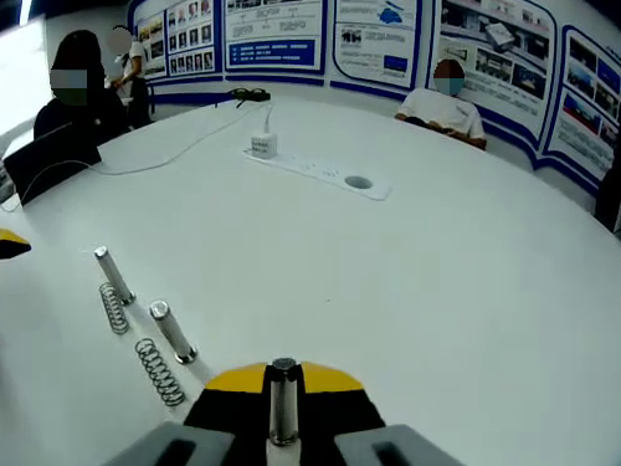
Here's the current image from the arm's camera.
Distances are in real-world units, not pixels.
From pixel column 359, row 204 to pixel column 266, row 67 it is 2.400 m.
From pixel column 174, row 75 to pixel column 426, row 367 it is 3.875 m.
From pixel column 220, row 261 to pixel column 124, row 349 it is 0.120 m.
